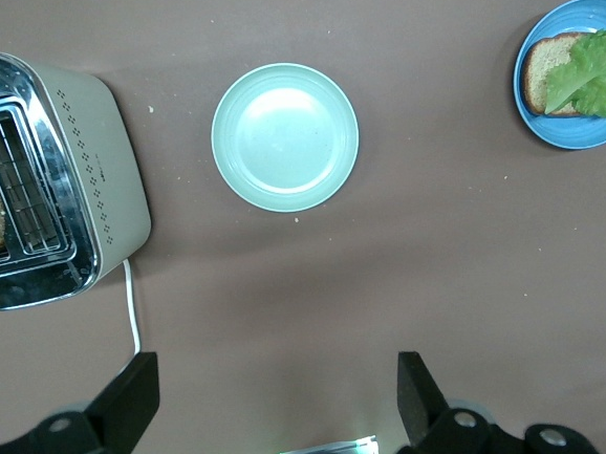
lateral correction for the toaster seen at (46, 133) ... left
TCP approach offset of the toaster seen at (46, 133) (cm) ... 23.1
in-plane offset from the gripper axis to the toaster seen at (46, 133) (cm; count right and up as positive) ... (-23.7, 11.2)
